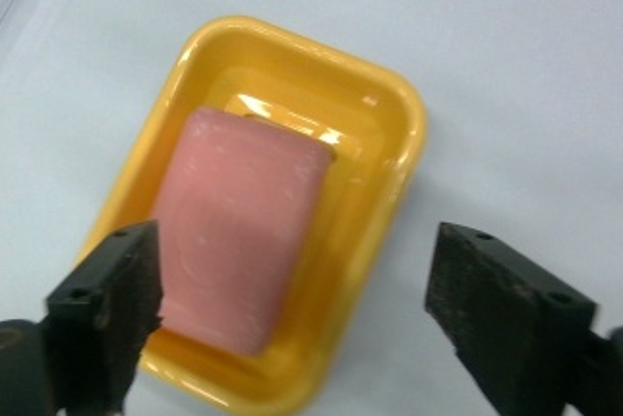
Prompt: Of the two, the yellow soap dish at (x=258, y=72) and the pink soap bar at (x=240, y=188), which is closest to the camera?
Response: Closer: the pink soap bar

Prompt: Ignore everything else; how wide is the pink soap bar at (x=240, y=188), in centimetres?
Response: I'd say 5.0 centimetres.

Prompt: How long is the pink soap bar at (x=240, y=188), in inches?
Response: Around 2.9 inches, longest side.

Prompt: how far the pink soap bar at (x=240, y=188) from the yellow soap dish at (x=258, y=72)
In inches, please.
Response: Straight line: 2.2 inches.

